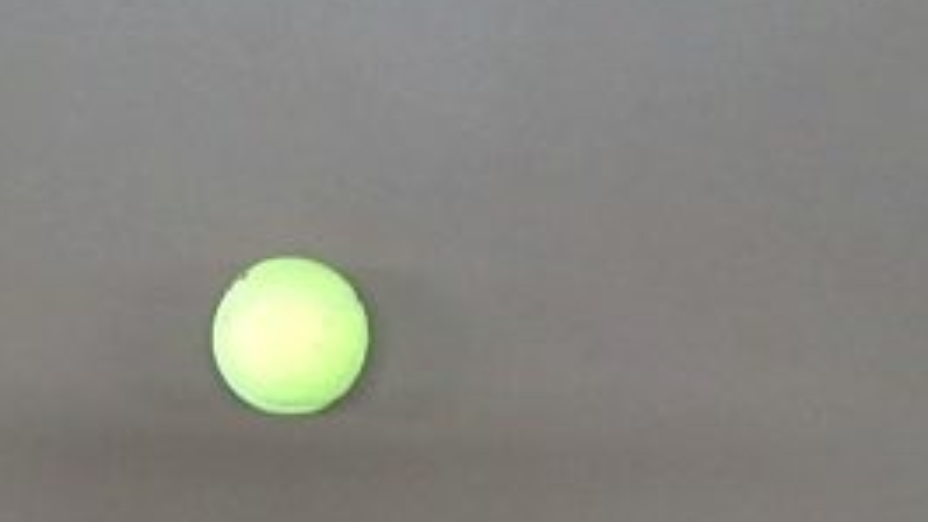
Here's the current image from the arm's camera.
Is the tennis ball seen at 288,324's width under 1.4 in? (yes/no)
=> no
How far into the scene is the tennis ball seen at 288,324, counting from the camera?
=> 21.8 in
